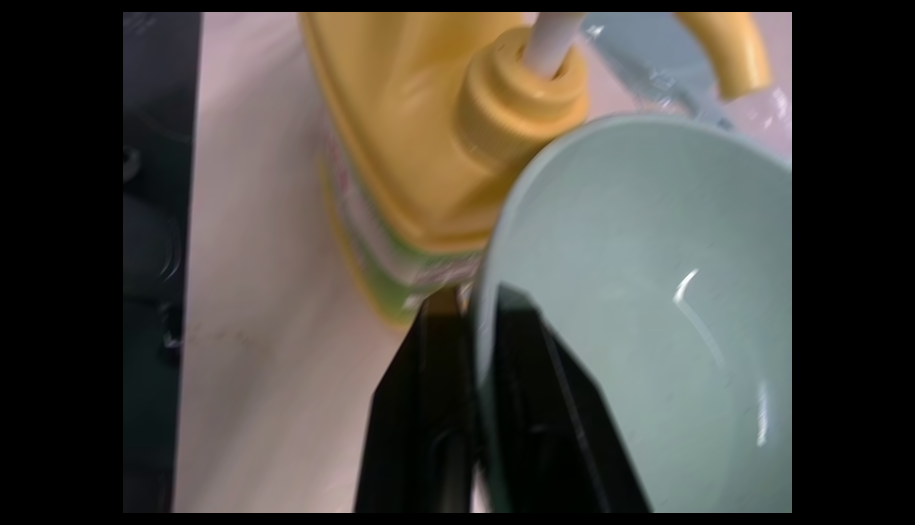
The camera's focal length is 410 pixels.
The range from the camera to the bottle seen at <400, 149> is eleven centimetres.
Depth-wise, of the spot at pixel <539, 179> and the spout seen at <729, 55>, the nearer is the spout seen at <729, 55>.
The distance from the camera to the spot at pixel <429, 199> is eleven centimetres.
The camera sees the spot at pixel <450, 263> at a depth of thirteen centimetres.
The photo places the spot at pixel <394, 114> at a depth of eleven centimetres.
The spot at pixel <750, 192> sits thirteen centimetres from the camera.
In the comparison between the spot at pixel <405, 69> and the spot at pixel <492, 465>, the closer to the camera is the spot at pixel <492, 465>.
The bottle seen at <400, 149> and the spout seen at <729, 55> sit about seven centimetres from each other.
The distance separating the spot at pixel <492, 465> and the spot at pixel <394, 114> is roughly nine centimetres.
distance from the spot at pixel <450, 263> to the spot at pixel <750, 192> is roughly ten centimetres
